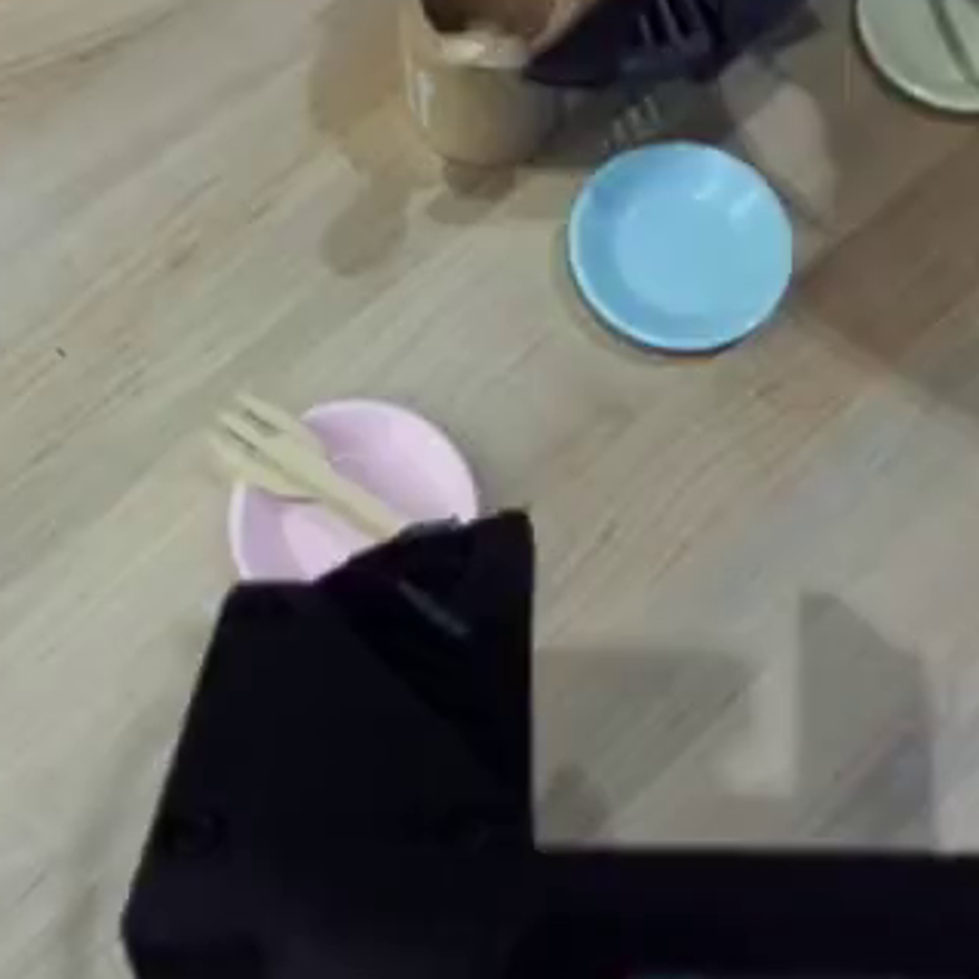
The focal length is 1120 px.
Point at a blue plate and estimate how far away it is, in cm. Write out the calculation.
Pixel: (679, 240)
Endpoints: (572, 248), (790, 248)
Apparent size = 790 - 572 = 218 px
Physical size ~ 7.7 cm
Depth = focal length * physical size / apparent size = 1120 * 7.7 / 218 = 39.6 cm
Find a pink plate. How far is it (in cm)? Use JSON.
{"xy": [394, 452], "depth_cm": 36.8}
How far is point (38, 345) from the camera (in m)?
0.376
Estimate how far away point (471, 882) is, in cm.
12.6
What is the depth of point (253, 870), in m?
0.135
